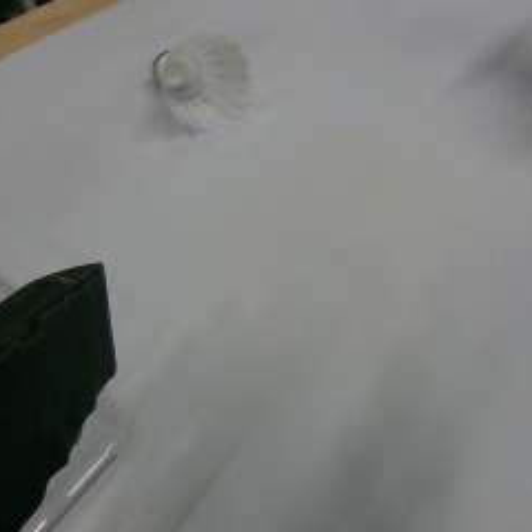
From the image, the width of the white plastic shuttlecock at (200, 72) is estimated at 6.5 centimeters.
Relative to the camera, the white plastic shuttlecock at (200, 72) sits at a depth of 35.2 centimeters.
